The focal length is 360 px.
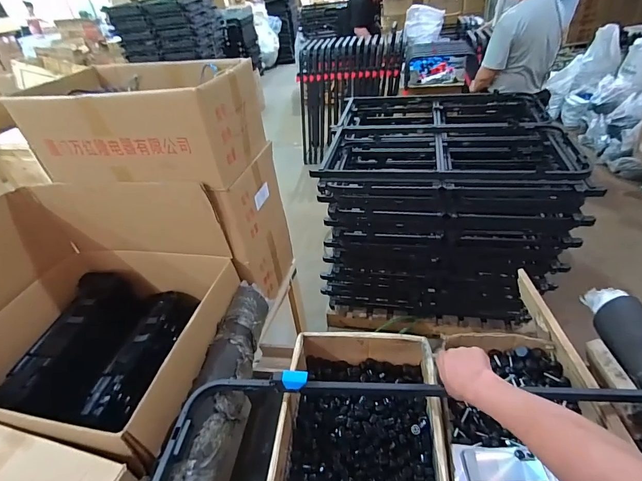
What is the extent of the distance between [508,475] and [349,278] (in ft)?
4.27

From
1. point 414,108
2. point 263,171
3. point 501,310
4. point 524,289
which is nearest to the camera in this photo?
point 524,289

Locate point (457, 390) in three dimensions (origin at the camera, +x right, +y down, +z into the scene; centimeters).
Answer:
(23.0, 25.3, 58.4)

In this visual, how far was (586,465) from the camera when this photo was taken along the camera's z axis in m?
0.37

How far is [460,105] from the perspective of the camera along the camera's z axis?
2.09 m

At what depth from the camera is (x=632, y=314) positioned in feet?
2.86

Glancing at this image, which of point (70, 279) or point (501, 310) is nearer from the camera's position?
point (70, 279)

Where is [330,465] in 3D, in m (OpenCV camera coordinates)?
(0.022, 0.510, 0.794)

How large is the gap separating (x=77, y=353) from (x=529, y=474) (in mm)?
1181

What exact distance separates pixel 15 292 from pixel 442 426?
1232 millimetres

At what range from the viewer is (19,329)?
1044mm

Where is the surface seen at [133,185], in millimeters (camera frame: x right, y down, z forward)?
(-525, -153, 1034)

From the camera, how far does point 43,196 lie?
3.495ft

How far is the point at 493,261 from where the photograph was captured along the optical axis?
76.44 inches

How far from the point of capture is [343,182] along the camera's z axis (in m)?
1.50

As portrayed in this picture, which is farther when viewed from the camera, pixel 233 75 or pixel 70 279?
pixel 70 279

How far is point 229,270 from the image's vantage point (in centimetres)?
106.5

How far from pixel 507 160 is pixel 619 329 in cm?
109.5

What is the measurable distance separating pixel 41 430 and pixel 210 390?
0.34 metres

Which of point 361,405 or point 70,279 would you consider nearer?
point 361,405

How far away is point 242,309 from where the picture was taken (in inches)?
40.93

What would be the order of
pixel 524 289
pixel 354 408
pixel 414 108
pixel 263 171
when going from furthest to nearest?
pixel 414 108, pixel 263 171, pixel 524 289, pixel 354 408

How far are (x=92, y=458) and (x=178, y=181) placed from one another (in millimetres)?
651
